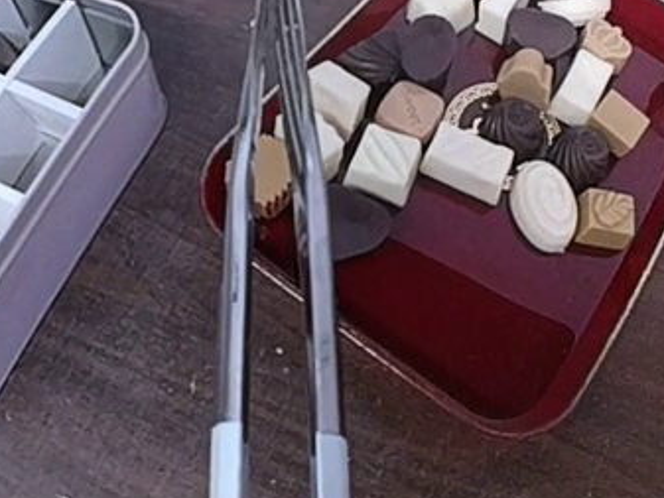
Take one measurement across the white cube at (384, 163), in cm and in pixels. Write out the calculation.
True span ≈ 2.5 cm
Edge pixels: (355, 153), (414, 175)
Span in pixels = sqrt((414 - 355)^2 + (175 - 153)^2) = 63 px
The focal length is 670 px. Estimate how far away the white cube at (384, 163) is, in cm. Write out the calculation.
Distance from the camera = focal length * true span / span in pixels = 670 * 2.5 / 63 = 26.6 cm
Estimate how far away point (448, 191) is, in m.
0.273
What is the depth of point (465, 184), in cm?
26.6
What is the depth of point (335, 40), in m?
0.288
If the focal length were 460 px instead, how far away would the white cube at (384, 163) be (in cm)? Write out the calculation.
Distance from the camera = focal length * true span / span in pixels = 460 * 2.5 / 63 = 18.3 cm
